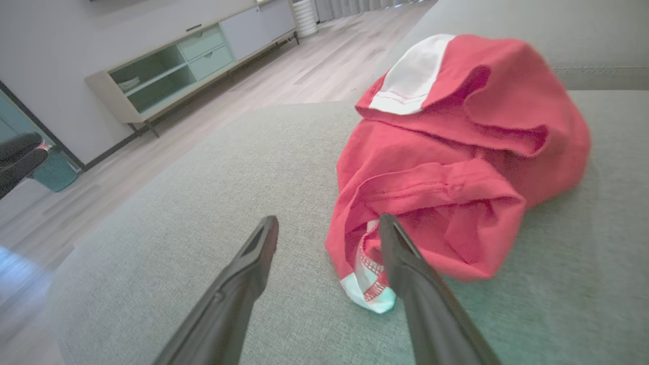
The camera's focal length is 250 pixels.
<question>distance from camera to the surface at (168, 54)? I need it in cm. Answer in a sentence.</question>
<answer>The estimated depth of the surface at (168, 54) from the camera is 182.2 centimetres.</answer>
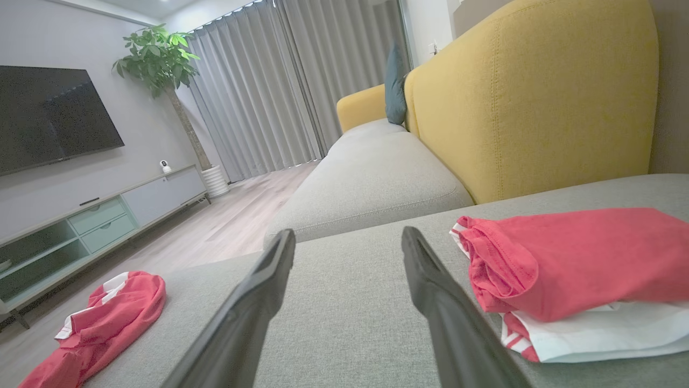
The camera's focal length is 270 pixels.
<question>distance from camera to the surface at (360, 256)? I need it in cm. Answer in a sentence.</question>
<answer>The estimated depth of the surface at (360, 256) from the camera is 37.5 centimetres.</answer>
